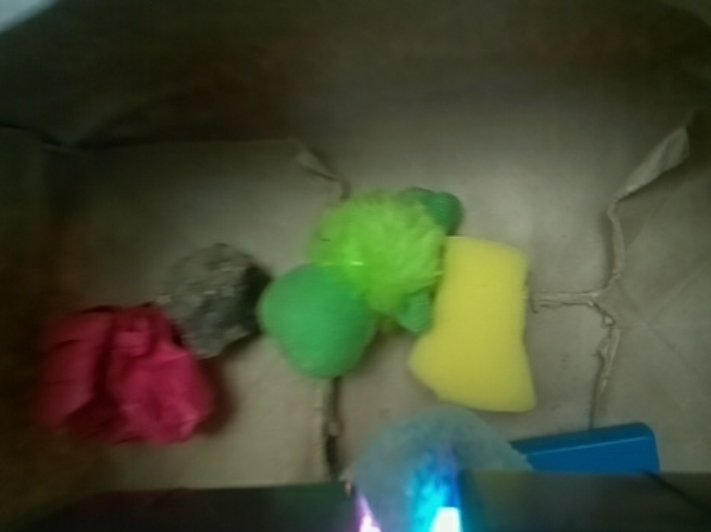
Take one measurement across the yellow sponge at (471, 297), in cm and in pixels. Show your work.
Physical size ≈ 5.3 cm
Edges: (471, 239), (471, 406)
Apparent size = 406 - 239 = 167 px
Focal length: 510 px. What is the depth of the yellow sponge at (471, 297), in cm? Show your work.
Depth = focal length · physical size / apparent size = 510 · 5.3 / 167 = 16.2 cm
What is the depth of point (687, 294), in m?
0.177
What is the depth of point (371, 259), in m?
0.147
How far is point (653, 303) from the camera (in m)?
0.179
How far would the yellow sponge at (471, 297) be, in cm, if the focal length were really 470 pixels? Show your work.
Depth = focal length · physical size / apparent size = 470 · 5.3 / 167 = 14.9 cm
